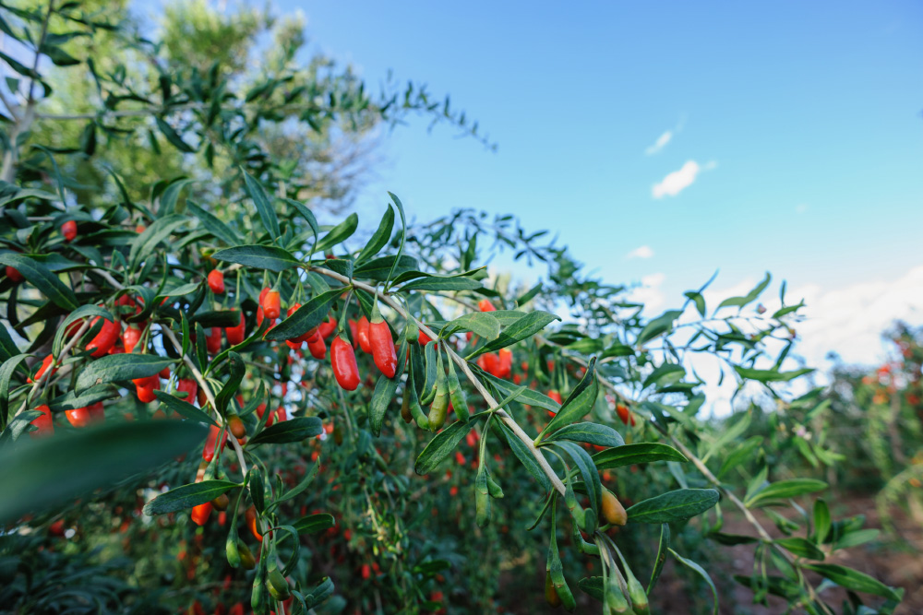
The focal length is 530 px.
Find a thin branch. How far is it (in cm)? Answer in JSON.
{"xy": [462, 367], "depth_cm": 16.5}
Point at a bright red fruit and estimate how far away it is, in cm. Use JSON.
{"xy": [344, 363], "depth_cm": 19.2}
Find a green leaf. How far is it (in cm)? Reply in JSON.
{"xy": [120, 369], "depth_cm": 17.6}
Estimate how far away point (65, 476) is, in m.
0.072
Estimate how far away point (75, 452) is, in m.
0.072
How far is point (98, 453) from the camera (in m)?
0.074
